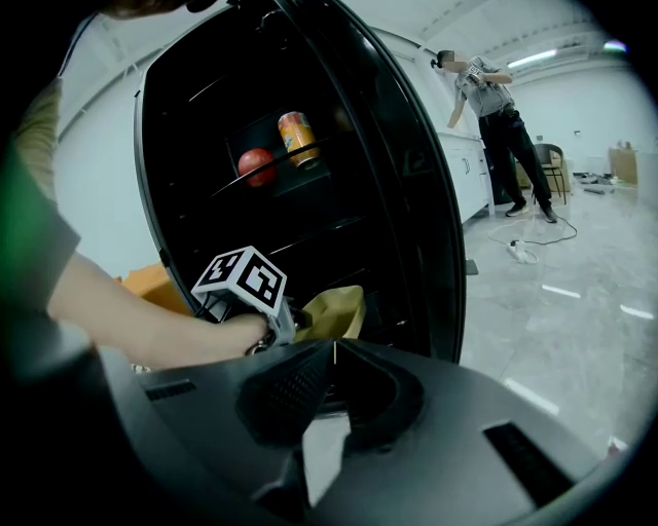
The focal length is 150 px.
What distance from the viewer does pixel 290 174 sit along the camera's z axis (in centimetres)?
41.7

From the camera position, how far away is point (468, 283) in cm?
60.6

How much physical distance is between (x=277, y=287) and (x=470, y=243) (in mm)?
1241

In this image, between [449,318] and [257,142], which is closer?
[449,318]

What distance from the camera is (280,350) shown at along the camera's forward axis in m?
0.082

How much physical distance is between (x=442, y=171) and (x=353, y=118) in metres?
0.107

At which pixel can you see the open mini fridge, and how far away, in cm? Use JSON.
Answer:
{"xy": [427, 237], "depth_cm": 14.1}

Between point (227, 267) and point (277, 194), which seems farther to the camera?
point (277, 194)

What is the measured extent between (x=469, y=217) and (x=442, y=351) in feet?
3.954

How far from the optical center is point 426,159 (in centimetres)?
10.4

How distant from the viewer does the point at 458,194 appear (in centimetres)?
80.8

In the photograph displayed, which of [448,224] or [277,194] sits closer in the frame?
[448,224]

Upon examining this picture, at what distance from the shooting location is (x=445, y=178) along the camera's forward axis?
0.103 metres

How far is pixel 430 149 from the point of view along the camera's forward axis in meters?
0.098

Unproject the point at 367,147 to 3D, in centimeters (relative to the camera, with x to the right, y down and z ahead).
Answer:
(3.7, -11.9, 13.7)

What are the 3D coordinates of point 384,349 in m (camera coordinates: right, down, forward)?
(0.032, 0.054, 0.085)

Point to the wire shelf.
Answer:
[269,188]

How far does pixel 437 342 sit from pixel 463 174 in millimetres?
1232

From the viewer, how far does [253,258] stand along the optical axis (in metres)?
0.175
